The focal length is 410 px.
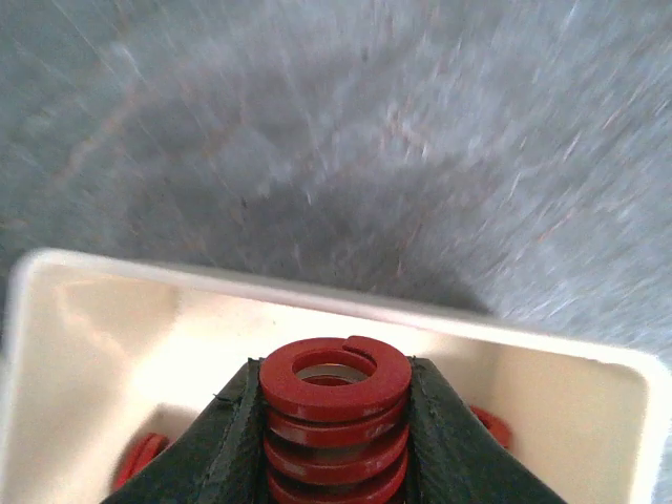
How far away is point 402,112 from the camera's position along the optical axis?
0.522ft

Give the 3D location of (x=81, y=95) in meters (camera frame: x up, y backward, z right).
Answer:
(0.066, -0.164, -0.106)

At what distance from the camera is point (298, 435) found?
0.243 feet

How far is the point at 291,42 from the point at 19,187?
126mm

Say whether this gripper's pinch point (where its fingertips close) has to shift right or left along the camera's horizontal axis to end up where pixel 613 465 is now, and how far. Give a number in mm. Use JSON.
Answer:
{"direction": "right", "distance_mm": 59}

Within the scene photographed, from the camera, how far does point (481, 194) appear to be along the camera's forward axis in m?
0.159

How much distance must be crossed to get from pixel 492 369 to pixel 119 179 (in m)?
0.165

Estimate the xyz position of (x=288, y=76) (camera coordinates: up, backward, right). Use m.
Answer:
(0.071, -0.161, -0.021)

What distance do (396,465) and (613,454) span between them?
0.167ft

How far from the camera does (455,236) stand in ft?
0.524

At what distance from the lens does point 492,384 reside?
15.5cm

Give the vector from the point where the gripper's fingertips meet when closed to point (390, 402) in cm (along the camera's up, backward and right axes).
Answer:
(0.6, 1.9, 0.8)

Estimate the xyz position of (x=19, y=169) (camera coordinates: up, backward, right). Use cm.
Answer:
(3.6, -16.7, -13.3)

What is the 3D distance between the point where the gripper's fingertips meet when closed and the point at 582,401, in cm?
6.0

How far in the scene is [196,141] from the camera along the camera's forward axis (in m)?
0.163

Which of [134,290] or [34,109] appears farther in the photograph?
[34,109]

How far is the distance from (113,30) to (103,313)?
11.6 cm

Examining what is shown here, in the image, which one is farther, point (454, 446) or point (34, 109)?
point (34, 109)

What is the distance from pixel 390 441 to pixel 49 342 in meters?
0.093

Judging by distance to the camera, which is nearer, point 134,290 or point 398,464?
point 398,464

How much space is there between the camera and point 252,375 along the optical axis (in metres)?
0.086

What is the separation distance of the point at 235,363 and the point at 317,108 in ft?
0.347

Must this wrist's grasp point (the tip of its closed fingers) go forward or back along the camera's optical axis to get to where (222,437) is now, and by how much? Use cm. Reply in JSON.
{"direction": "back", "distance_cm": 3.1}

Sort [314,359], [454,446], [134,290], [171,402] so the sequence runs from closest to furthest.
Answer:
1. [454,446]
2. [314,359]
3. [134,290]
4. [171,402]

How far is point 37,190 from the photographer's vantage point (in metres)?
0.167

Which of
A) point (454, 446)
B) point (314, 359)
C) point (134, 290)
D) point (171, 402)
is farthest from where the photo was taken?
point (171, 402)

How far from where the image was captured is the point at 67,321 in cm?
11.3
